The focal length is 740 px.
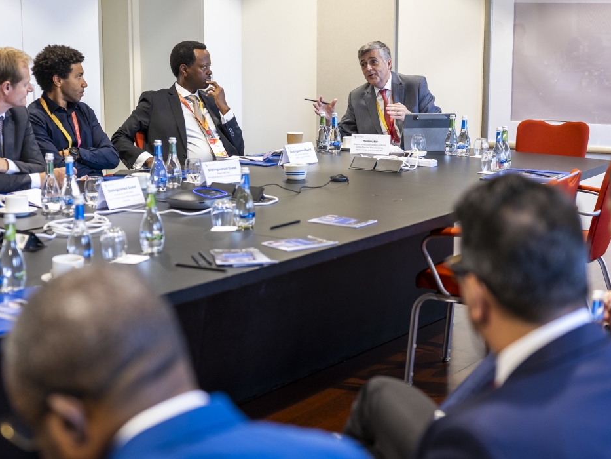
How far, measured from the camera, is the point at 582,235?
102 cm

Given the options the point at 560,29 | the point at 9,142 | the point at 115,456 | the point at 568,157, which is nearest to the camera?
the point at 115,456

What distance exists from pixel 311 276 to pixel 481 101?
13.8 ft

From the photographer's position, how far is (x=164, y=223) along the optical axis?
8.51 ft

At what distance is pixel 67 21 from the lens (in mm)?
5494

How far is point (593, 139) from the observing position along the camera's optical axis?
6.35 meters

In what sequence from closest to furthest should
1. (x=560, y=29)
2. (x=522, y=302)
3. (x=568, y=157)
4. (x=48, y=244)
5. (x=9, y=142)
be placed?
(x=522, y=302), (x=48, y=244), (x=9, y=142), (x=568, y=157), (x=560, y=29)

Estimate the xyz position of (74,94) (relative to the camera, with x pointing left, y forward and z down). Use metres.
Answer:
(1.34, 4.35, -0.78)

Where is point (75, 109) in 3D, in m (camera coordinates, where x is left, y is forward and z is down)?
(1.37, 4.44, -0.71)

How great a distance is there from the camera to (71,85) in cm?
434

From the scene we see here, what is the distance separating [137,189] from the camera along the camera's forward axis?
2.97m

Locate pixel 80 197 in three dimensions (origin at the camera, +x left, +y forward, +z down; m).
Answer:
(0.66, 2.20, -0.09)

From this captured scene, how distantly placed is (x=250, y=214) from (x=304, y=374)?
107 centimetres

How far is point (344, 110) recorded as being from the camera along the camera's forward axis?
23.5 feet

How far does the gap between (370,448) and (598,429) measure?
1.99 feet

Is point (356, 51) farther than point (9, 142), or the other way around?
point (356, 51)

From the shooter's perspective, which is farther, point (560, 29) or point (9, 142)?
point (560, 29)

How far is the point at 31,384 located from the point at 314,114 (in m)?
6.76

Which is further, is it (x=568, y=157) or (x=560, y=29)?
(x=560, y=29)

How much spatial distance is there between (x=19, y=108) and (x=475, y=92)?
4341 mm

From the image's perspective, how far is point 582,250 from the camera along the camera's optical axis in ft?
3.35

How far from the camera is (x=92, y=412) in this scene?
0.73 meters

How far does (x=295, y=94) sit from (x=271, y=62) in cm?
40
